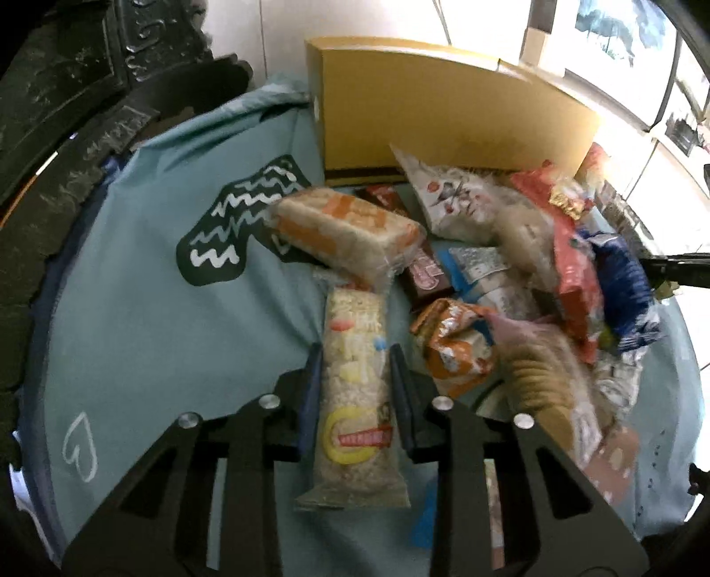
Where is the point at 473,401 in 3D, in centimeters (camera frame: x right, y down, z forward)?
(6.5, 6.5, 12.8)

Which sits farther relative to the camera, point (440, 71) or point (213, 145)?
point (213, 145)

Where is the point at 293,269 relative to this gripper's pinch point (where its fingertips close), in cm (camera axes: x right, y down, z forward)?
(-3.7, -4.3, 3.6)

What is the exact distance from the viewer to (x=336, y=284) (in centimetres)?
14.7

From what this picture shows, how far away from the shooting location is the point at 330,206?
0.155 metres

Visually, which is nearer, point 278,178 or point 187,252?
point 187,252

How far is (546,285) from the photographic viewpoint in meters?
0.121

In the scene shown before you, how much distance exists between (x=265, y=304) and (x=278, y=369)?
0.137 ft

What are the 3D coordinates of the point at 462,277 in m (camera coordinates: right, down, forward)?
(0.068, -0.003, 0.162)

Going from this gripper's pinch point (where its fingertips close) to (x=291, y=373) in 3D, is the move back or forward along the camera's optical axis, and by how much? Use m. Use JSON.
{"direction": "back", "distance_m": 0.034}

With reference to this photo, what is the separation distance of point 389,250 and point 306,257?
0.058 m

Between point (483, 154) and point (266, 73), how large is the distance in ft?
1.188

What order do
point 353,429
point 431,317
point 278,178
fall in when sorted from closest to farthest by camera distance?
point 353,429, point 431,317, point 278,178

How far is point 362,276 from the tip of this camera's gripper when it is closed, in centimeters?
4.0

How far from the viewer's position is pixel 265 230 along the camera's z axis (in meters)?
0.183

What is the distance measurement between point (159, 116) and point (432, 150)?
38.5 centimetres

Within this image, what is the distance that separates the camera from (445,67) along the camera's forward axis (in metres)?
0.143

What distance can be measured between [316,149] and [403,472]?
0.956 ft

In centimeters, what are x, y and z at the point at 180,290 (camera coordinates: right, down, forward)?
(-12.3, 0.5, 16.5)

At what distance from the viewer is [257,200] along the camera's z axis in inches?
7.94

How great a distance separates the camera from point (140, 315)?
15.0cm

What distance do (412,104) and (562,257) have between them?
148 mm

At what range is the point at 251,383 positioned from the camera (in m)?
0.133

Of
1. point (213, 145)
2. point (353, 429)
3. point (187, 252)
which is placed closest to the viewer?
point (353, 429)

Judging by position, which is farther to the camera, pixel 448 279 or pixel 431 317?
pixel 448 279

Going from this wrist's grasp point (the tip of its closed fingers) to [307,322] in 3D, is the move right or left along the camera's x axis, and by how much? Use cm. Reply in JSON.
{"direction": "left", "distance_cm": 2.5}

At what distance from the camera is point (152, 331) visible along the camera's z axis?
0.475 feet
